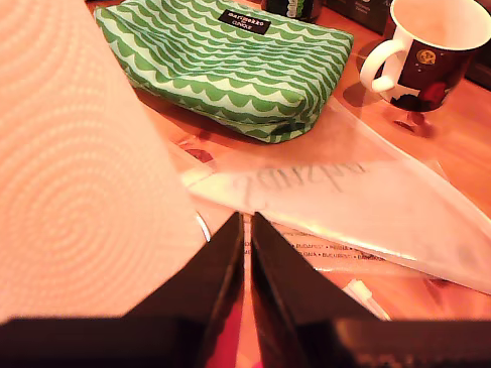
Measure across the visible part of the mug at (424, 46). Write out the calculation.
Actual size ≈ 7.3 cm
Edges: (387, 24), (465, 71)
Apparent size = √((465 - 387)² + (71 - 24)²) = 91 px
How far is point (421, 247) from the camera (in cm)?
32.8
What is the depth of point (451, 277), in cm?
31.5
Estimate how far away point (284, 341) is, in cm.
8.2
